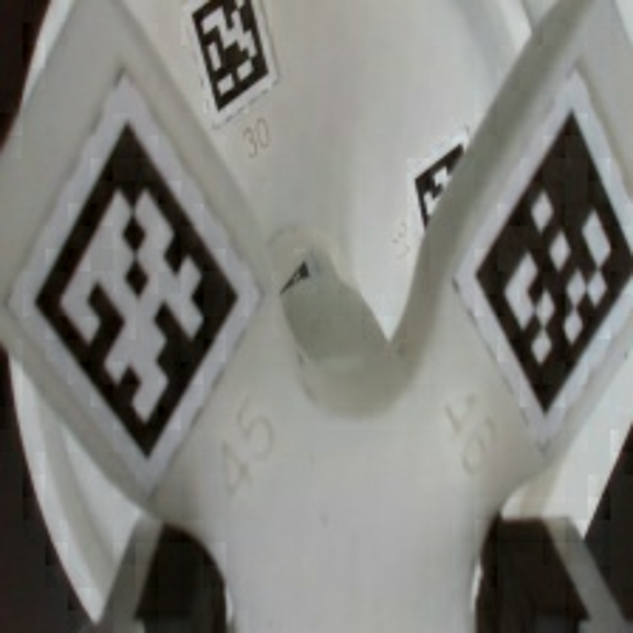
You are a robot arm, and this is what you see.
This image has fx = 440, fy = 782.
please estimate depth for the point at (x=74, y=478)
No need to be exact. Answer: Looks like 7 in.
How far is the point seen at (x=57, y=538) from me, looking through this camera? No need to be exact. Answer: Around 7 in.
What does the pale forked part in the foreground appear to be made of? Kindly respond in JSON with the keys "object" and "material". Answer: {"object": "pale forked part", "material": "plastic"}
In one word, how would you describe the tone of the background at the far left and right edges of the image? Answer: Dark
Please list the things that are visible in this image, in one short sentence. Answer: The image shows a pale, forked part bearing square black-and-white markers and engraved numbers, a larger pale curved object behind it, and dark parts at the lower edge.
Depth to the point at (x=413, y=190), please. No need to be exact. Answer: Around 7 in.
